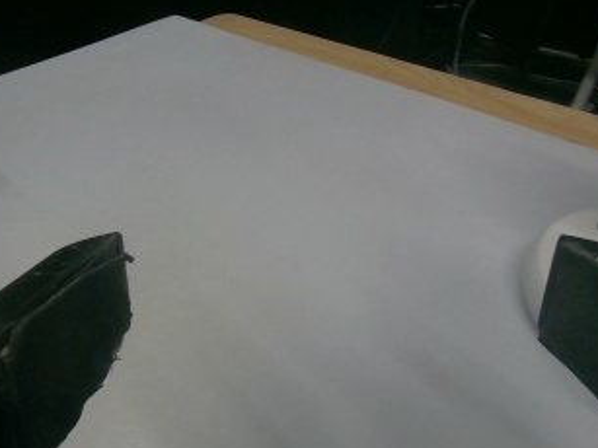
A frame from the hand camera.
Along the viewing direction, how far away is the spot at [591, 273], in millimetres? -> Around 76 mm
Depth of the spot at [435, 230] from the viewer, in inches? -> Around 11.1 in
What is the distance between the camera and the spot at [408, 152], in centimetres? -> Around 34.7 cm
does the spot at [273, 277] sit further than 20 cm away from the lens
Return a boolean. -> True
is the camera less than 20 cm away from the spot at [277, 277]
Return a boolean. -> False
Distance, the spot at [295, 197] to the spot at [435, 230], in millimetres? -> Around 101 mm
